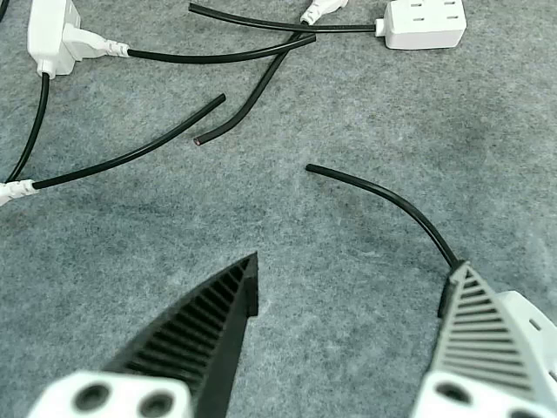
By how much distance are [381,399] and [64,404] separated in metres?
0.172

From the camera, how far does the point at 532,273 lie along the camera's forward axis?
222 millimetres

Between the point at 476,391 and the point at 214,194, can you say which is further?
the point at 214,194

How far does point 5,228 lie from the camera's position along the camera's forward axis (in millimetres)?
232

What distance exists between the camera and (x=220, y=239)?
22.9 centimetres

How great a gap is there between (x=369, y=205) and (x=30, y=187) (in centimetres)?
19.4

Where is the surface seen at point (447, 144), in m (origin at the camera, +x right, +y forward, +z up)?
(0.107, 0.249, 0.041)

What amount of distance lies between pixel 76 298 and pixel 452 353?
20.2 centimetres

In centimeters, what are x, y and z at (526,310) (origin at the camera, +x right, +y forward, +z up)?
(12.4, 19.7, -5.1)

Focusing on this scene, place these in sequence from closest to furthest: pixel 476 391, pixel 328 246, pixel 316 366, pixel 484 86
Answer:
pixel 476 391
pixel 316 366
pixel 328 246
pixel 484 86

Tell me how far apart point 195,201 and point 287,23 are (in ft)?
0.479

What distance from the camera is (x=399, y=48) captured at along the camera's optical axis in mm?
270

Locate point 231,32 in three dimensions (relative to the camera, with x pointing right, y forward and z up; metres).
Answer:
(-0.033, 0.278, 0.124)

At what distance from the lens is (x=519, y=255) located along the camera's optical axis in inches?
8.86

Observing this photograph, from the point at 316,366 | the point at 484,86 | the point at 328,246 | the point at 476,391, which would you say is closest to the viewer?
the point at 476,391

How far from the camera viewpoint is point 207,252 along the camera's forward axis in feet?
0.744

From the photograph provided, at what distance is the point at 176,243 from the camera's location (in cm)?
22.9

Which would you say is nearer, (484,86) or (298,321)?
(298,321)

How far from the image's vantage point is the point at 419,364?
0.206 meters

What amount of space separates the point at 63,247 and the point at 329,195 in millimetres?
159

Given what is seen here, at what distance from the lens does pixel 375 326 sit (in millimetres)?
212

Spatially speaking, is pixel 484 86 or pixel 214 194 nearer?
pixel 214 194

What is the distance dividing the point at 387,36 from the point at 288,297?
0.185 m
